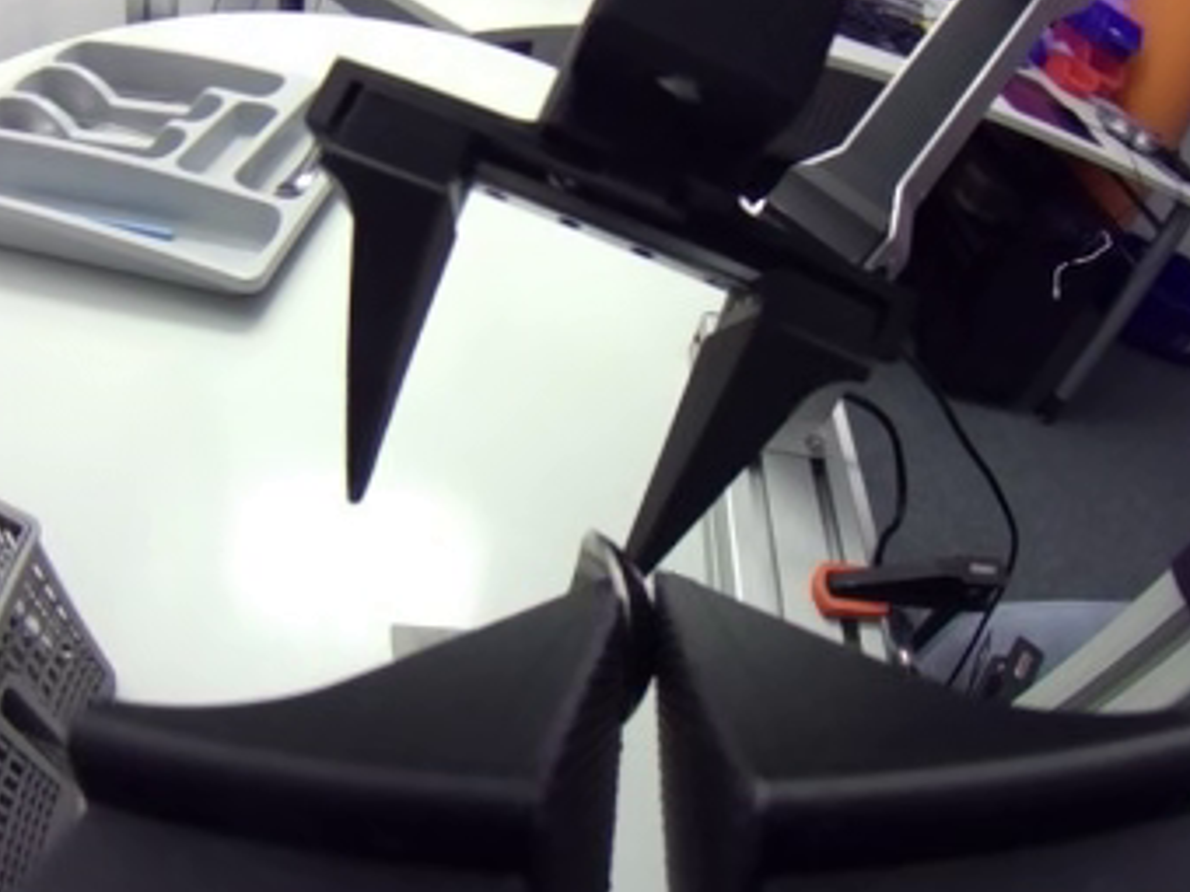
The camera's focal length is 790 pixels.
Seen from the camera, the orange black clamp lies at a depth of 37.1 centimetres.
